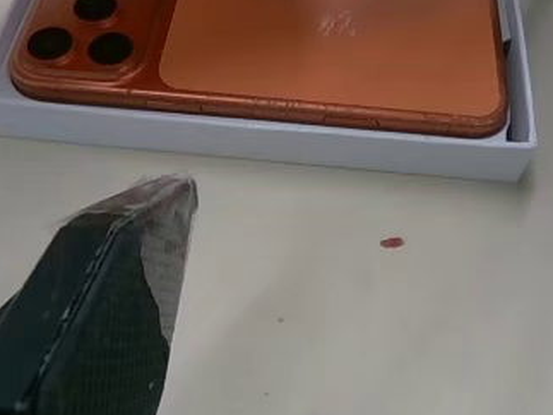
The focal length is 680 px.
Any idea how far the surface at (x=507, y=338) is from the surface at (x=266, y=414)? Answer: 7.2 cm
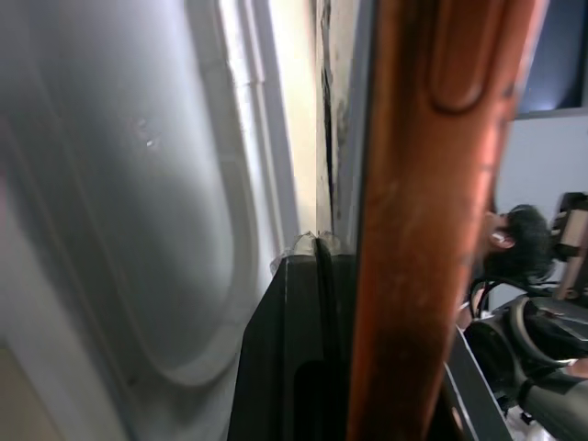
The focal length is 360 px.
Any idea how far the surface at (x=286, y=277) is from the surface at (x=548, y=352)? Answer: 34.1 cm
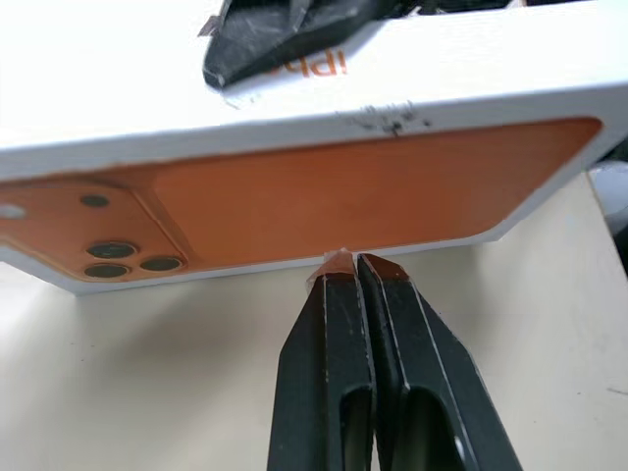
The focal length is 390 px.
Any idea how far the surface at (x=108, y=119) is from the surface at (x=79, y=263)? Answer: 7.5 cm
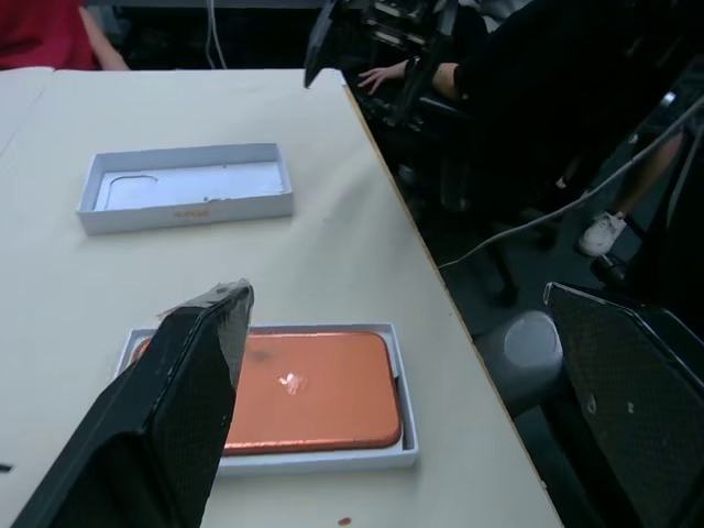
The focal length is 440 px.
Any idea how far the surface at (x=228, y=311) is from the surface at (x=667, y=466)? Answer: 7.7 cm
